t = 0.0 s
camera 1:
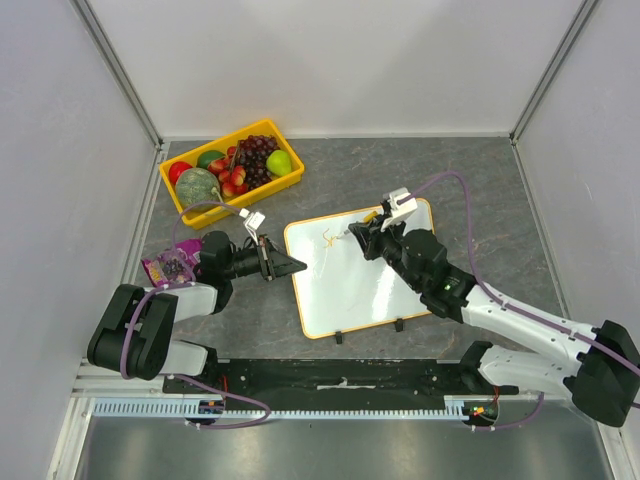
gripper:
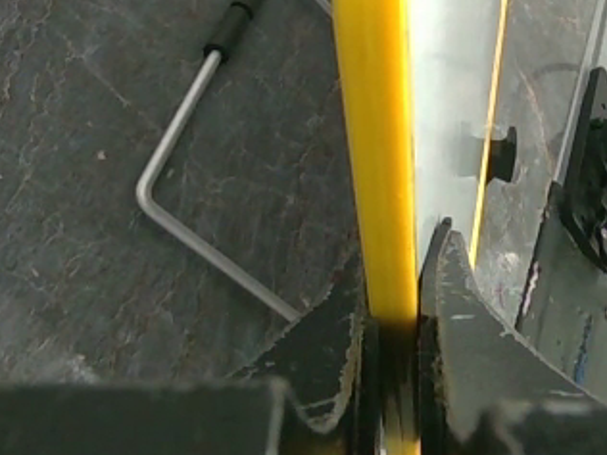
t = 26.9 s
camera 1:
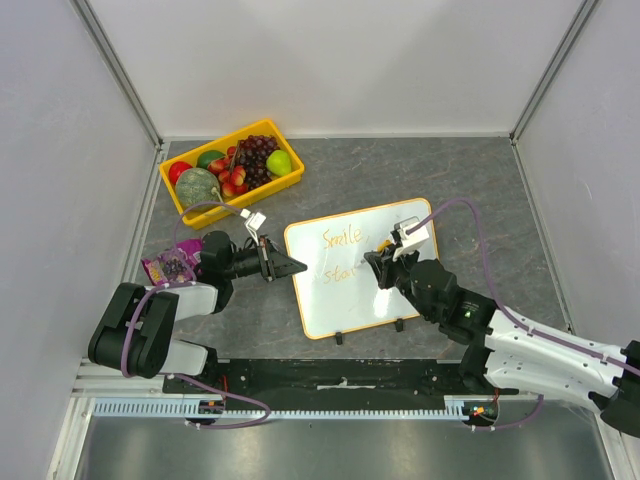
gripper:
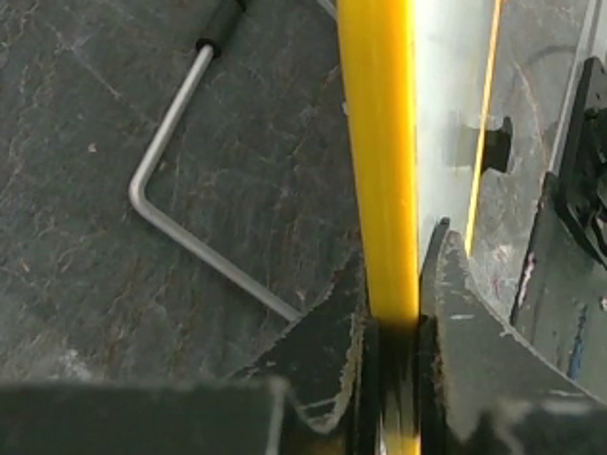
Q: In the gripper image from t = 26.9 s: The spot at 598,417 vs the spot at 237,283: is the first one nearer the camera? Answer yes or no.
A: Yes
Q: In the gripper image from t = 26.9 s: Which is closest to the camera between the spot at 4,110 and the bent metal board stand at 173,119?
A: The spot at 4,110
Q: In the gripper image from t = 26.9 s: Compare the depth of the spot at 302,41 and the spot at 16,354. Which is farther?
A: The spot at 302,41
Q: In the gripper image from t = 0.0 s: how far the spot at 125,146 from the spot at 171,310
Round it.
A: 6 centimeters
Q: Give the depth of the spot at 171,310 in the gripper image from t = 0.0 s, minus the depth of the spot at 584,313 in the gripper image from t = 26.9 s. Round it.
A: -21 centimeters
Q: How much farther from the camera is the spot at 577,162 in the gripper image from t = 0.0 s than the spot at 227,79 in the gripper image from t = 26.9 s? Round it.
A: 22 centimeters
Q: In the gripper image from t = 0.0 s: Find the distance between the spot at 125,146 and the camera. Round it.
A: 26 centimeters
